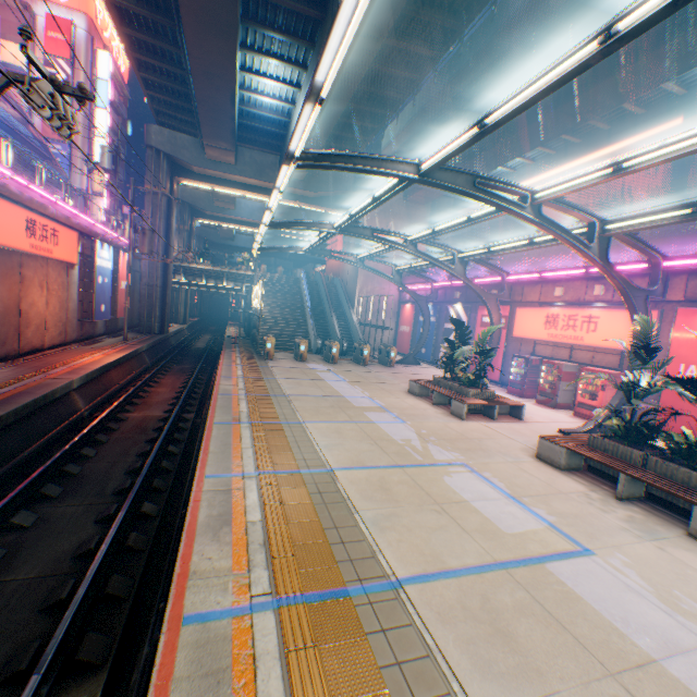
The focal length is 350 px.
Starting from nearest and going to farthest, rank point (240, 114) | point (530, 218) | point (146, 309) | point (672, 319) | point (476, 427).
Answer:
point (530, 218)
point (476, 427)
point (672, 319)
point (240, 114)
point (146, 309)

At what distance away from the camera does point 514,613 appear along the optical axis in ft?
12.8

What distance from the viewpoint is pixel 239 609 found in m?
3.63

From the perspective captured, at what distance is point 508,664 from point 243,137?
3093 centimetres

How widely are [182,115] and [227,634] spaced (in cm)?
2933

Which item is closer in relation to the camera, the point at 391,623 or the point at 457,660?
the point at 457,660

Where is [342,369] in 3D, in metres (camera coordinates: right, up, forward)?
(-0.34, -1.21, 19.86)

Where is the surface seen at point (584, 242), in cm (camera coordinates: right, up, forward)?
(717, 323, 1060)

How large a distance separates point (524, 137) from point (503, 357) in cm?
1222

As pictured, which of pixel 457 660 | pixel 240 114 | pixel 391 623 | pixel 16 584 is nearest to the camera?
pixel 457 660

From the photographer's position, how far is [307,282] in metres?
34.6

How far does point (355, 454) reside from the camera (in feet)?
26.0

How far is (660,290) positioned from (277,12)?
18521 millimetres

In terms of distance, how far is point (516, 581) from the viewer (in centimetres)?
443

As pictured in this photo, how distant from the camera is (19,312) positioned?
13273 millimetres

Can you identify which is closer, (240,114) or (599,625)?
(599,625)

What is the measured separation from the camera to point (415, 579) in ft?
14.0

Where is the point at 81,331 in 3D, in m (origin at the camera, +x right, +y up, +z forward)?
(-14.52, 0.92, 18.92)

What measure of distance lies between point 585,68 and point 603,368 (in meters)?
12.9

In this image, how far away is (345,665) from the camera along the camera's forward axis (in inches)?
124

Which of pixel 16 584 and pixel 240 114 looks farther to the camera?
pixel 240 114

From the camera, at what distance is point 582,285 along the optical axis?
15523mm

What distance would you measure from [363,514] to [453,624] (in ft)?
6.83
